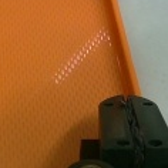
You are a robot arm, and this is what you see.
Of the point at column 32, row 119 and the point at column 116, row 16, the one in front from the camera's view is the point at column 32, row 119.
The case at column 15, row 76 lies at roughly 123 mm from the camera.
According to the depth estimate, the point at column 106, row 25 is 137 mm from the camera.
